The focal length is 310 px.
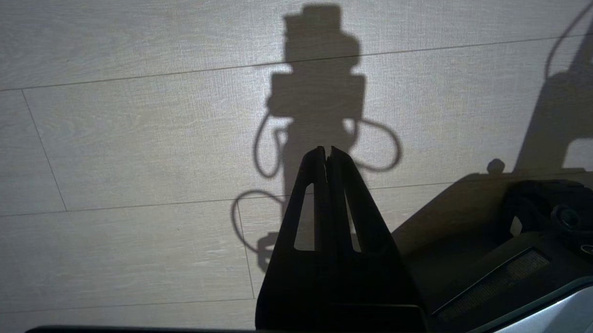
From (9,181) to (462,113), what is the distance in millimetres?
713

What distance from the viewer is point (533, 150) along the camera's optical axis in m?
0.46

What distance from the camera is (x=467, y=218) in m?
0.50

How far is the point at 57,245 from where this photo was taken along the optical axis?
1.774 ft

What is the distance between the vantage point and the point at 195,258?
539 millimetres

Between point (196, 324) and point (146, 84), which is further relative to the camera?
point (196, 324)

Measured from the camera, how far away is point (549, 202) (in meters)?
0.39

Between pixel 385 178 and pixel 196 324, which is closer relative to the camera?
pixel 385 178

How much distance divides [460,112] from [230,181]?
35.6 centimetres

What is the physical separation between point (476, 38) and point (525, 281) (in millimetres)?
310

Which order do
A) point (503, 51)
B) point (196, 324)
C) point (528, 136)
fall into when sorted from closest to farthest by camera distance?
1. point (503, 51)
2. point (528, 136)
3. point (196, 324)

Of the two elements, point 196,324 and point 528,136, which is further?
point 196,324

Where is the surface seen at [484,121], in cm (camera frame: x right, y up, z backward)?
(27.3, 6.6, -45.2)

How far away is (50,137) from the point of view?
47.8 cm

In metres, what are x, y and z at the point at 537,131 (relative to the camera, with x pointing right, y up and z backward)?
(0.353, 0.051, -0.453)

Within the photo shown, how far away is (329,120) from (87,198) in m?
0.41

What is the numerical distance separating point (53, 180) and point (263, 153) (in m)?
0.34

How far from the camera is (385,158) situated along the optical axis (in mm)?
473

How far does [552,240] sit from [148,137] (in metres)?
0.51

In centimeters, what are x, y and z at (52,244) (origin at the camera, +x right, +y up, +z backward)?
(-42.3, -13.6, -54.0)

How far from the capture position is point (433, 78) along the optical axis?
435mm

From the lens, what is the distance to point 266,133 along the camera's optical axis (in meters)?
0.47

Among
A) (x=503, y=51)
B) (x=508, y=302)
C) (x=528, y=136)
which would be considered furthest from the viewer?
(x=528, y=136)
